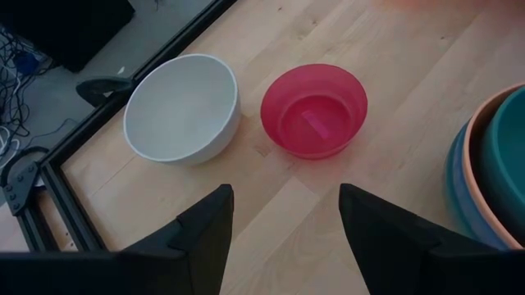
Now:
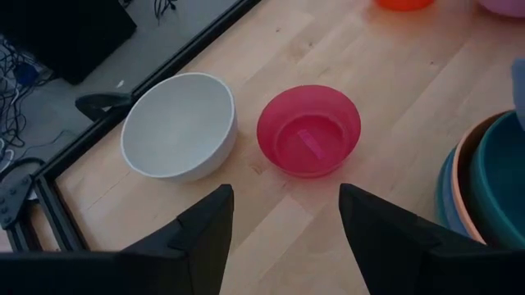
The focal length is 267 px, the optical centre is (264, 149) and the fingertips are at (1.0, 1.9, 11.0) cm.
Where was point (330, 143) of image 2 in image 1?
[335, 124]
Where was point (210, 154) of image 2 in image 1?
[214, 137]
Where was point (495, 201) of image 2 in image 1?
[509, 177]
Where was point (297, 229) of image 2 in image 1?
[303, 211]
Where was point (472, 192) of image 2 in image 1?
[484, 168]
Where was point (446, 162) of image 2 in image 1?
[457, 138]
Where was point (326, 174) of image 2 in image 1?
[332, 154]
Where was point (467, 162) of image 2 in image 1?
[479, 136]
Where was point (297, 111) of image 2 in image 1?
[301, 91]
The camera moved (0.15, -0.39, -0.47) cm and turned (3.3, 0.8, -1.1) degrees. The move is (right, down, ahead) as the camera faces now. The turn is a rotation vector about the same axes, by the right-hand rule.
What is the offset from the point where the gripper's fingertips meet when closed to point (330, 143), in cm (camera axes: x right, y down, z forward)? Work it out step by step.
Match in image 1: (335, 124)
Lens distortion: small
With the camera's turn undone = (335, 124) rotated by (-3.3, -0.8, 1.1) degrees = (331, 141)
Disparity in y = 141 - 143 = -2 px, too small to triangulate
Depth ≈ 33.5 cm
Right of the camera = (x - centre x) × depth / focal length = (330 - 264) × 33.5 / 267 = 8.3 cm
Down from the camera = (y - centre y) × depth / focal length = (143 - 149) × 33.5 / 267 = -0.8 cm
From the fingertips = (right, down, depth) - fingertips = (8.3, -0.8, 33.5) - (1.0, 1.9, 11.0) = (7.3, -2.7, 22.5) cm
Between the fingers? no
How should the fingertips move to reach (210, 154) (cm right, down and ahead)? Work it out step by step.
Match in image 1: (214, 137)
Lens distortion: small
With the camera's turn undone = (214, 137) rotated by (-3.3, -0.8, 1.1) degrees = (210, 151)
Disparity in y = 151 - 154 = -3 px, too small to triangulate
Depth ≈ 29.0 cm
Right of the camera = (x - centre x) × depth / focal length = (210 - 264) × 29.0 / 267 = -5.9 cm
Down from the camera = (y - centre y) × depth / focal length = (154 - 149) × 29.0 / 267 = 0.5 cm
From the fingertips = (right, down, depth) - fingertips = (-5.9, 0.5, 29.0) - (1.0, 1.9, 11.0) = (-6.9, -1.4, 18.0) cm
Between the fingers? no
